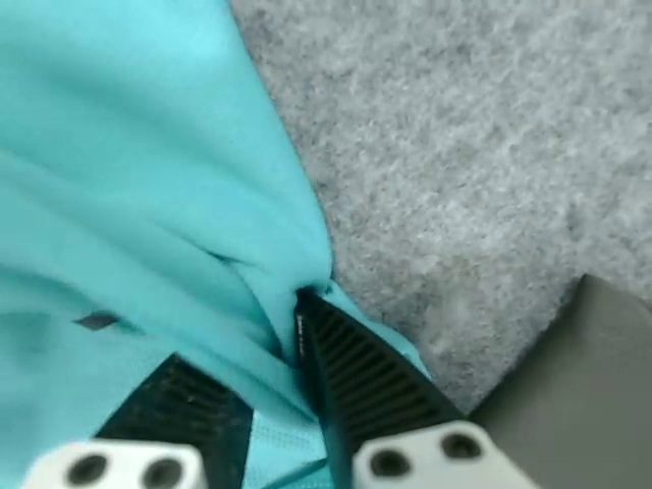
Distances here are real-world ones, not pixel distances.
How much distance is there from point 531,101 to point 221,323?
86mm

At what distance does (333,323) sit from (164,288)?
0.134 feet

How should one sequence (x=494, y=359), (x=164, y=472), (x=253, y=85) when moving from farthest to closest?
1. (x=494, y=359)
2. (x=253, y=85)
3. (x=164, y=472)

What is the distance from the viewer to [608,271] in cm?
11.9

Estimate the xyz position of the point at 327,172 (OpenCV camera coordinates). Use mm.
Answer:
(2, -16, 112)

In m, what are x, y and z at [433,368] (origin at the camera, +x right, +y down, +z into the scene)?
(0.032, 0.037, 0.130)

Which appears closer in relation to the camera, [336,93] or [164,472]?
[164,472]

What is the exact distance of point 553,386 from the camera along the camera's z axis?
0.396ft

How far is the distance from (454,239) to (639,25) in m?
0.06

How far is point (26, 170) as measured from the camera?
107 millimetres

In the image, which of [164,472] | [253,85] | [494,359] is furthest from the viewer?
[494,359]

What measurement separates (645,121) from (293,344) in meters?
0.10

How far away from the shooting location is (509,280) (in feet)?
0.40

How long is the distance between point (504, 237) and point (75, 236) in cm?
10.4

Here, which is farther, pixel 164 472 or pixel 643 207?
pixel 643 207

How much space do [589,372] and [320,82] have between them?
0.10m

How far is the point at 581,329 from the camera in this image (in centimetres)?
11.8

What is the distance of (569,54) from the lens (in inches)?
3.95

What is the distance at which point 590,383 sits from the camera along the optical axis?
0.12m

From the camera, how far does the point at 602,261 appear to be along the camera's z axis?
0.12m

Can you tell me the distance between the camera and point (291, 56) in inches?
4.05

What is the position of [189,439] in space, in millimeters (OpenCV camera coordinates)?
(-22, 35, 80)
